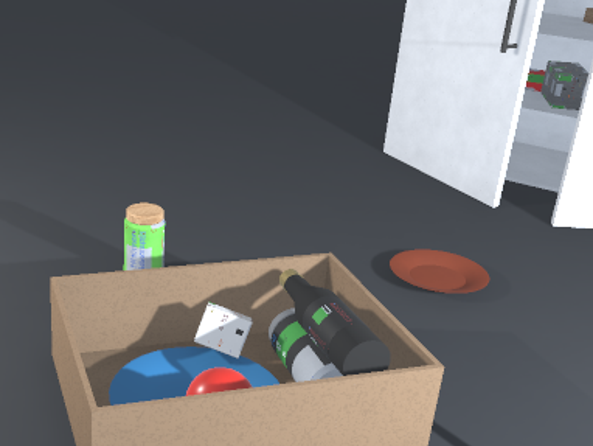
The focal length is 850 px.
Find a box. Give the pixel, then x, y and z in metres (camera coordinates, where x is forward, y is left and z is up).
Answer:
[222, 330], at (1.108, 0.096, -0.141)

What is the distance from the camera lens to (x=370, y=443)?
0.99 metres

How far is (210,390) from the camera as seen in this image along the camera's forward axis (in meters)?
0.95

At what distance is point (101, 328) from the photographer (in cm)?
112.7

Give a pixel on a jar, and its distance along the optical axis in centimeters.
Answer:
[143,236], 131.3 centimeters

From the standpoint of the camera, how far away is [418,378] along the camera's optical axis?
97.4cm

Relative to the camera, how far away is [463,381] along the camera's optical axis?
3.879 ft

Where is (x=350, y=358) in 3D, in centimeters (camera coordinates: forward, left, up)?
(97.8, -6.0, -15.4)

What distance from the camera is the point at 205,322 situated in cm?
110.6

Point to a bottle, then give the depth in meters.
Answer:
(336, 328), 1.014 meters

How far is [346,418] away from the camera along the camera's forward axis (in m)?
0.96

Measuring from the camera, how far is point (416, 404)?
0.99m
